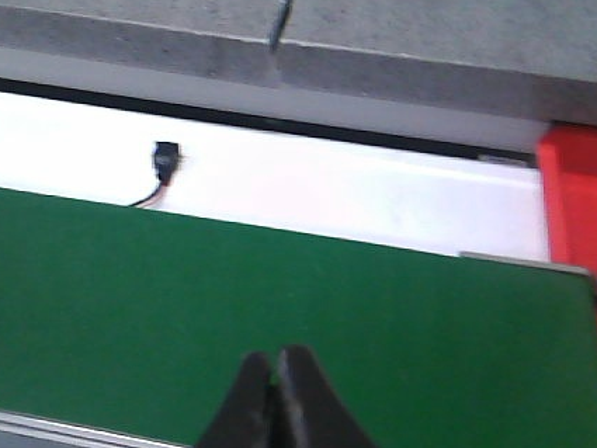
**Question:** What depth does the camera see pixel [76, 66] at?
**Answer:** 59.6 cm

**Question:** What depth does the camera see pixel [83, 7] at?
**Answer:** 54.9 cm

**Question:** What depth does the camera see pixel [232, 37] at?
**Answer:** 53.0 cm

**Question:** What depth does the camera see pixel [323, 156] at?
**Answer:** 58.2 cm

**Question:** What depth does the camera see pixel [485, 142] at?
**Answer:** 58.2 cm

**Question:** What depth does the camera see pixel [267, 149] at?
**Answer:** 58.6 cm

